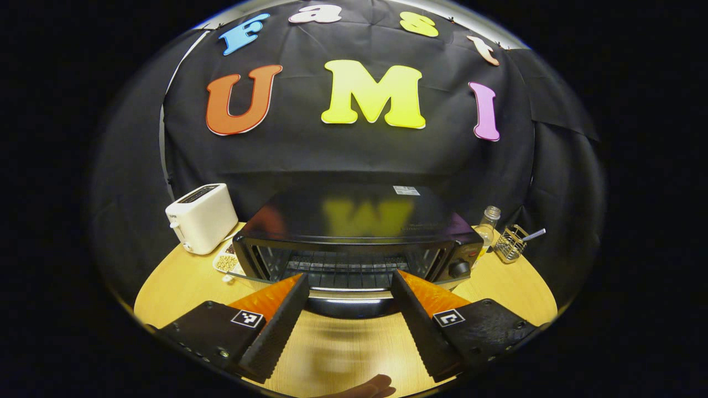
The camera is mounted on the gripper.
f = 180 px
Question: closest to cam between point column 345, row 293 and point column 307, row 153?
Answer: point column 345, row 293

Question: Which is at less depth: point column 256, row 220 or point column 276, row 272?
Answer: point column 256, row 220

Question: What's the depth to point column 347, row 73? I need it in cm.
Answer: 40.8 cm

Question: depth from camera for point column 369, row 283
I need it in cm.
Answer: 27.8 cm

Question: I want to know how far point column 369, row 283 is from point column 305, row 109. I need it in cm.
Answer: 52.7 cm

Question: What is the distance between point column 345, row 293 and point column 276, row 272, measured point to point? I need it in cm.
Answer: 14.8 cm

